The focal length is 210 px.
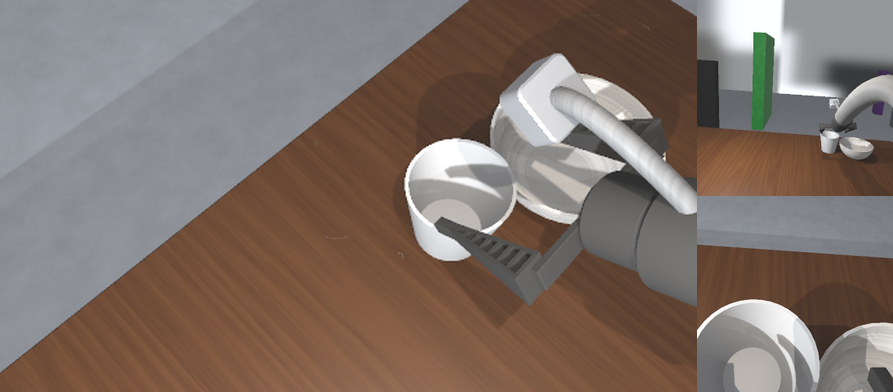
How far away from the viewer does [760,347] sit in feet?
0.712

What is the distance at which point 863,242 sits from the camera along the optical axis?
1262 millimetres

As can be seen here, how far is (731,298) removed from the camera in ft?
0.801

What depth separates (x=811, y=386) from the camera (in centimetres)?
14.1

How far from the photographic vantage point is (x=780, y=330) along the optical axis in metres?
0.182

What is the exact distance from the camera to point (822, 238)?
3.998 ft

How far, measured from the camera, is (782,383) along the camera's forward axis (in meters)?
0.199
